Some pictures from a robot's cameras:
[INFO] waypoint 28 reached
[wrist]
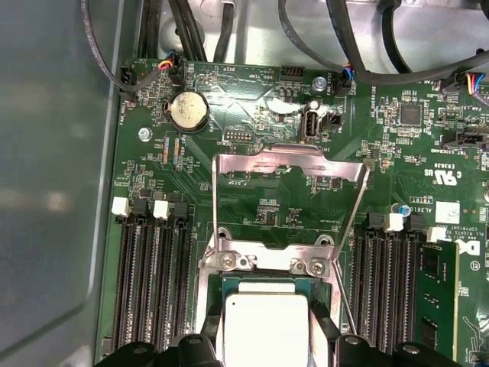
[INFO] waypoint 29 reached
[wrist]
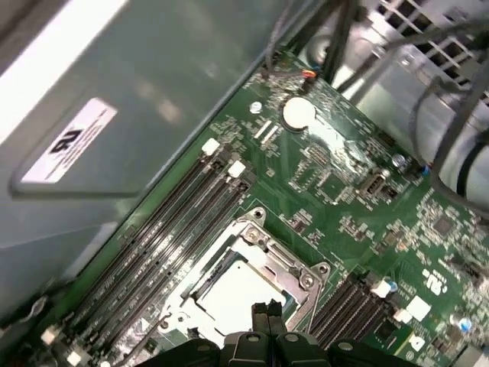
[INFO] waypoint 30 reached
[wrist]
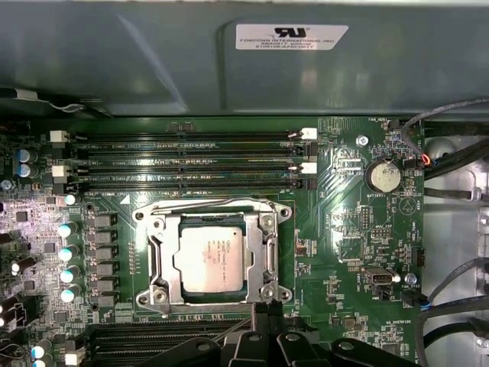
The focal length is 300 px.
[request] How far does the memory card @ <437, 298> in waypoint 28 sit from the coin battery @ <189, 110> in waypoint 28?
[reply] 15.3cm
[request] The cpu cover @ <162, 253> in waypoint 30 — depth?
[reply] 19.2cm
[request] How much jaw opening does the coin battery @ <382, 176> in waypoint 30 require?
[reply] 2.3cm
